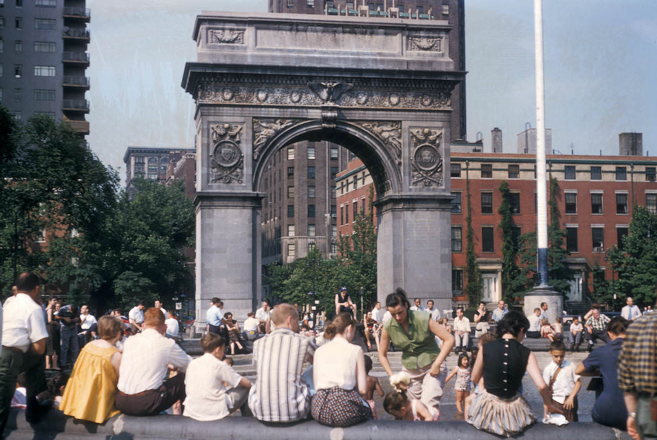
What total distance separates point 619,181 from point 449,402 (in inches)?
2416

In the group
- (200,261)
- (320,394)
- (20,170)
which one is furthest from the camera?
(20,170)

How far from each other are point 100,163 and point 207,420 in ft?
183

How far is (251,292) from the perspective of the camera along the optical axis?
108 ft

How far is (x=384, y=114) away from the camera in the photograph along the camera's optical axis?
34.3 m

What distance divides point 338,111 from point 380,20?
4.42 m

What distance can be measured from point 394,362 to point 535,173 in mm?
48815

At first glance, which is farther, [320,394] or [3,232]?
[3,232]

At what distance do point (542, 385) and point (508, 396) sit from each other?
0.47 meters

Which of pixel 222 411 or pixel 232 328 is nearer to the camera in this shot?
pixel 222 411

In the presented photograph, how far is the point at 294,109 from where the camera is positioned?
33.7m

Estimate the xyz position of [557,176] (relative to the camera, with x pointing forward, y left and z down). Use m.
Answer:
(71.09, -20.11, -3.77)

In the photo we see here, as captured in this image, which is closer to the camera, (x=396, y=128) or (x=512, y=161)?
(x=396, y=128)

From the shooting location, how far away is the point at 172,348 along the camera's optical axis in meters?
9.90

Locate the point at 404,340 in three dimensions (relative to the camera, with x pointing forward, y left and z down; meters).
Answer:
(10.46, -0.98, 1.56)

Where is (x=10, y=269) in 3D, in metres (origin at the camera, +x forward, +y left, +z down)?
(61.44, 24.14, 3.73)

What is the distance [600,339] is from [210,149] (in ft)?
55.6

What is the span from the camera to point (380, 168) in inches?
1387

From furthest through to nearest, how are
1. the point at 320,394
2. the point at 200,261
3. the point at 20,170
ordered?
1. the point at 20,170
2. the point at 200,261
3. the point at 320,394

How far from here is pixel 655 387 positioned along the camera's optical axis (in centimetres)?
687

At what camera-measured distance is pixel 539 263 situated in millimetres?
32075

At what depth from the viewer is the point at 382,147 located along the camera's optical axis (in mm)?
34282

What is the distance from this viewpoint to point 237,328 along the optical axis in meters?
27.9
